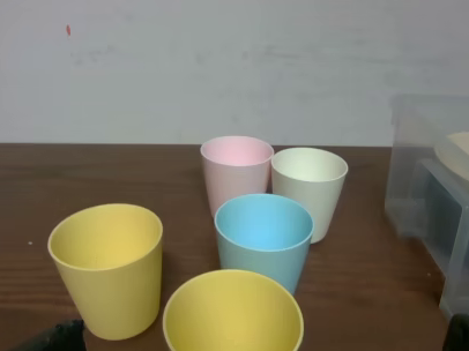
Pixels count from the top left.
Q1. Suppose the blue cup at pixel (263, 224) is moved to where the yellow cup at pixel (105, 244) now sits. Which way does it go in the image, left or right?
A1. Left.

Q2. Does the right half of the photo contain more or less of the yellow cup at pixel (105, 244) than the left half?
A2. Less.

